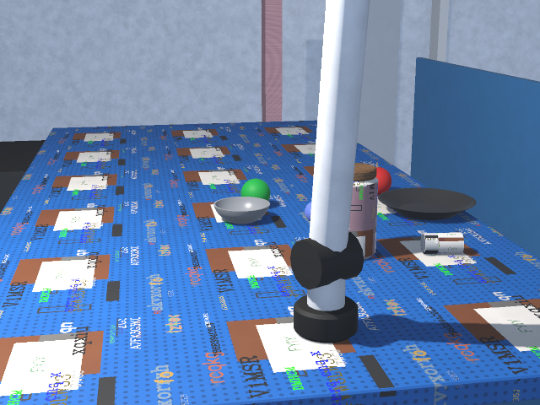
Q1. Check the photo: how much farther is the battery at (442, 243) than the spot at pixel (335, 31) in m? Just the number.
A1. 0.38

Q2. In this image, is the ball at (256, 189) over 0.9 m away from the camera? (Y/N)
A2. Y

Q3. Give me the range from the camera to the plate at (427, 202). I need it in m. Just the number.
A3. 1.47

